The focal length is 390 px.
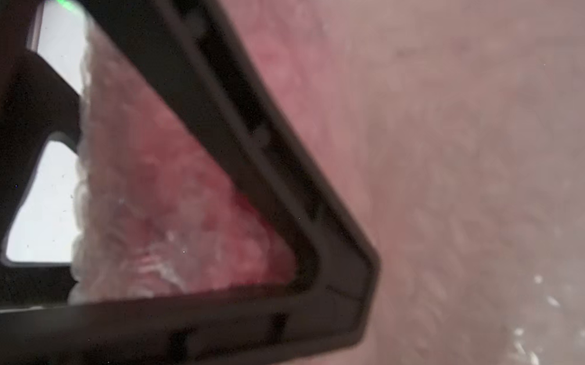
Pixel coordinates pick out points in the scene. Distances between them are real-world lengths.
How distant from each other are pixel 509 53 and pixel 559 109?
0.018m

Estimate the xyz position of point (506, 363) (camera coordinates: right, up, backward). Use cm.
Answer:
(4.5, -3.7, -9.2)

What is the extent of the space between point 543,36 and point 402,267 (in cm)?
6.0

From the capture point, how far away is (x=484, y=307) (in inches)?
3.80

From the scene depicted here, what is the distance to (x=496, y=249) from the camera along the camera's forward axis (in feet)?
0.324

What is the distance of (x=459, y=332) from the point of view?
0.097 metres

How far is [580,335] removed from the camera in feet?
0.291

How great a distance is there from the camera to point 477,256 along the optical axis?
0.100 metres

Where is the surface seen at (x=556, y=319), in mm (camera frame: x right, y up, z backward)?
(54, -27, -91)

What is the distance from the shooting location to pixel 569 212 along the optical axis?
0.095m

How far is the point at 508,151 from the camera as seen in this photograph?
103mm

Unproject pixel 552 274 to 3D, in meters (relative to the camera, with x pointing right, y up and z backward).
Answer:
(0.054, -0.019, -0.093)

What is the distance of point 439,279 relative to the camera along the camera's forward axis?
4.01 inches

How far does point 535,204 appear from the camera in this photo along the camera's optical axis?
3.86 inches
